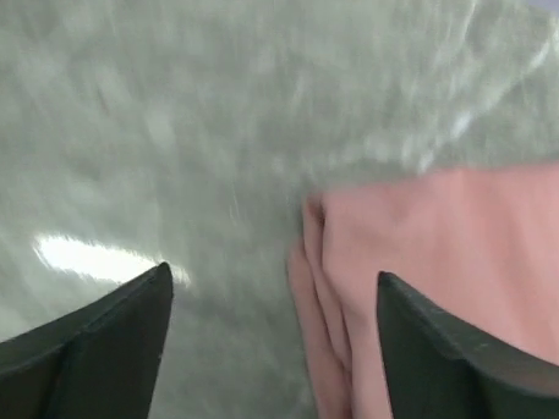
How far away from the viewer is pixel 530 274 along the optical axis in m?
0.302

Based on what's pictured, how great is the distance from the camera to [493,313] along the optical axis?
0.285 meters

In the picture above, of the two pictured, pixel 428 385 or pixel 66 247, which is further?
pixel 66 247

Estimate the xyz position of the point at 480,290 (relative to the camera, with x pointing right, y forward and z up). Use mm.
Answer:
(123, 289, -50)

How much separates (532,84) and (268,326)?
0.263m

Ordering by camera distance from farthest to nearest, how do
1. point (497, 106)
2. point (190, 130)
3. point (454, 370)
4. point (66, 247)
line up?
point (497, 106)
point (190, 130)
point (66, 247)
point (454, 370)

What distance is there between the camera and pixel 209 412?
0.257m

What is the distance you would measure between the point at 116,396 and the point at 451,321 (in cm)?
7.4

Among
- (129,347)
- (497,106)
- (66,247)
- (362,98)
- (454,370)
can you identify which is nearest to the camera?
(454,370)

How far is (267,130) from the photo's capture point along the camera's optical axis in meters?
0.293

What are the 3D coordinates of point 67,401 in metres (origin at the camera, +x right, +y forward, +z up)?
(-0.036, 0.081, -0.033)

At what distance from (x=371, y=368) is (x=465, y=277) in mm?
85

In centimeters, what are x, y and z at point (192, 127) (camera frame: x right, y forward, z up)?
(-5.1, 28.2, 4.8)

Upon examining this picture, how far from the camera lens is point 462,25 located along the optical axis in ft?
1.127

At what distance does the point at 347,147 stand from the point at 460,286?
0.110m

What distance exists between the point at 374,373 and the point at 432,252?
0.266ft

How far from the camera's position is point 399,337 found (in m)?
0.115

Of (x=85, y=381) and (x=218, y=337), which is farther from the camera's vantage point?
(x=218, y=337)

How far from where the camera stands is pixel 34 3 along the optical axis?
27.2 centimetres

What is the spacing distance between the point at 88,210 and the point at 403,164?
193 millimetres

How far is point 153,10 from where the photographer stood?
289 millimetres

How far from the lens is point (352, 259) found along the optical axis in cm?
26.7

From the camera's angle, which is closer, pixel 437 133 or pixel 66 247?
pixel 66 247
